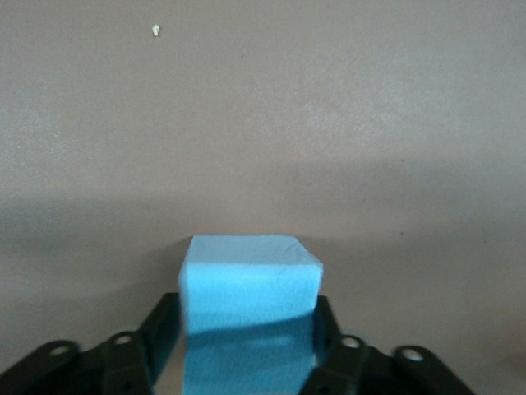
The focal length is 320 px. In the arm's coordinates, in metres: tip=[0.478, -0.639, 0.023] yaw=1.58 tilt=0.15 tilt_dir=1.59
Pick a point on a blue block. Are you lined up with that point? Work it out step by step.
Blue block: pixel (249, 317)
Going straight down, the gripper lands at: (245, 321)
Error right in the image ~ 0.000 m
Error up in the image ~ 0.013 m
Image right, in the arm's axes = (cos(yaw), sin(yaw)) = (cos(1.58), sin(1.58)) = (-0.009, 1.000)
Image up, in the arm's axes = (-sin(yaw), cos(yaw)) = (-1.000, -0.009)
Move = error right * image right + error up * image up = 0.000 * (-0.009, 1.000) + 0.013 * (-1.000, -0.009) = (-0.013, 0.000) m
Target = tip + move = (0.478, -0.639) + (-0.013, 0.000) = (0.465, -0.639) m
Distance to move = sqrt((-0.013)**2 + 0.000**2) = 0.013 m
Lined up (within 0.02 m)? 0.013 < 0.02, so yes
